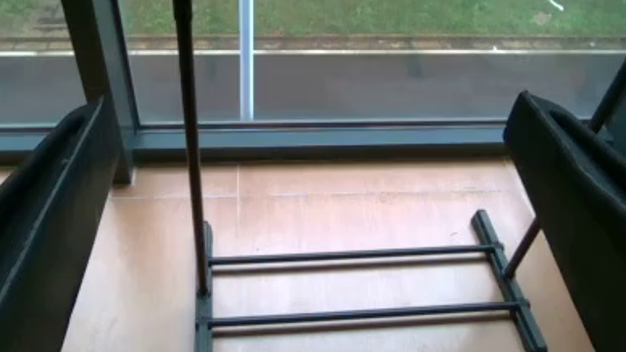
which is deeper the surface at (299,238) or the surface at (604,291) the surface at (299,238)
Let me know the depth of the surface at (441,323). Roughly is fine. 71cm
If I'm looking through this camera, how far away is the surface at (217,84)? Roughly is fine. 89cm
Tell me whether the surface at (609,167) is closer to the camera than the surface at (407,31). yes
